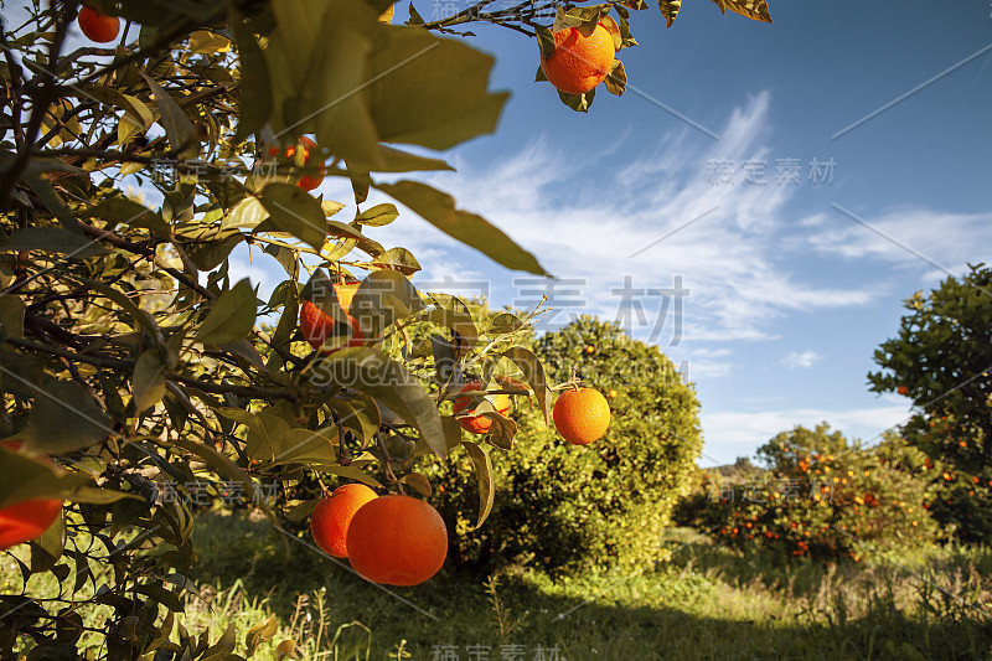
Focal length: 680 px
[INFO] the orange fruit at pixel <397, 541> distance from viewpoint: 0.536 meters
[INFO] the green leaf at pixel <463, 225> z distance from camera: 0.350 meters
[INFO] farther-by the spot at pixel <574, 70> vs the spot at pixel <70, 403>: 0.328 meters
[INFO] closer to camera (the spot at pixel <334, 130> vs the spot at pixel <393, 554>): the spot at pixel <334, 130>
